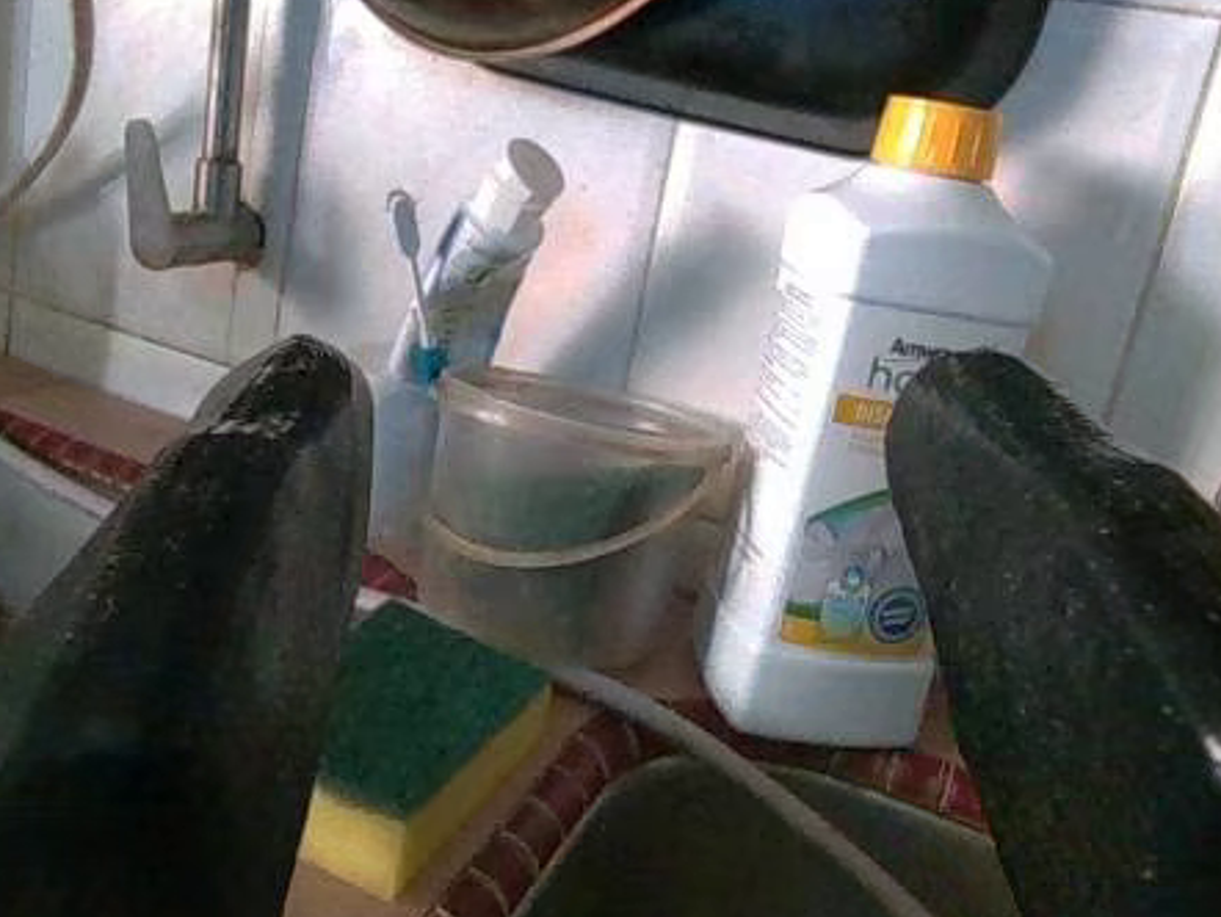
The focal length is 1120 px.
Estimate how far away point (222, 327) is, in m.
0.586
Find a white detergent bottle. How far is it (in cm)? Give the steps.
Location: (904, 266)
Endpoints: (811, 740), (949, 106)
Apparent size = sqrt((949 - 811)**2 + (740 - 106)**2) = 649 px
Real size ~ 21.8 cm
Depth = focal length * real size / apparent size = 1120 * 21.8 / 649 = 37.6 cm
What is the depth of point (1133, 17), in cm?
38.9
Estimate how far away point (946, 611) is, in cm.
9.1
